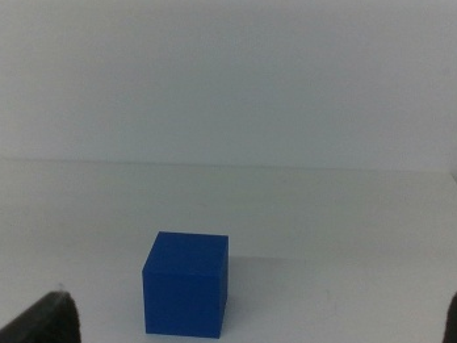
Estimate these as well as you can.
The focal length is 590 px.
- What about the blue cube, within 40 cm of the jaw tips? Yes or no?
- yes
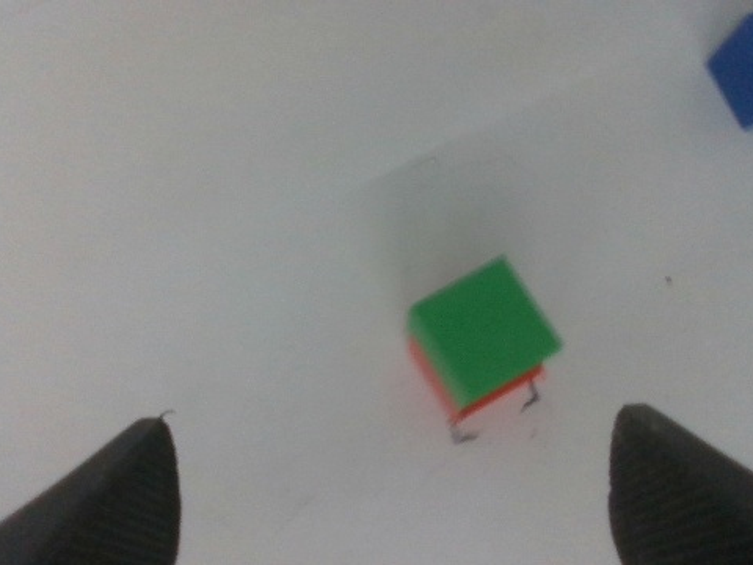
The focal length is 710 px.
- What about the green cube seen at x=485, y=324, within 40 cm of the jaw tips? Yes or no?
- yes
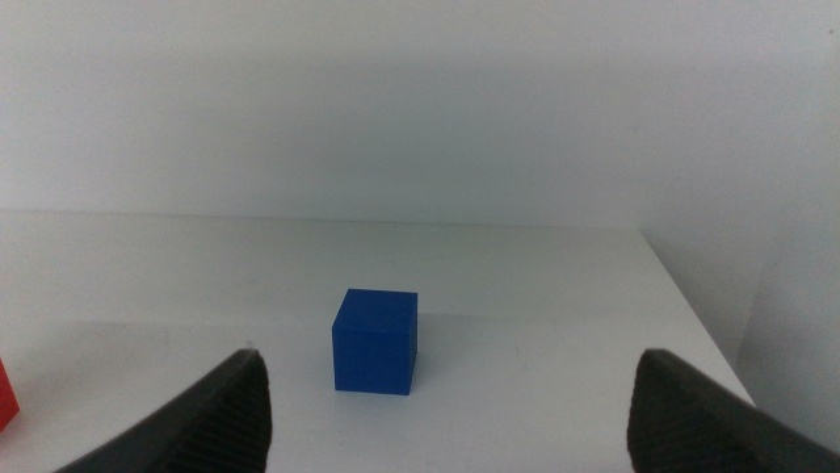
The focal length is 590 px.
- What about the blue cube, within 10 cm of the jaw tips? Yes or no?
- no
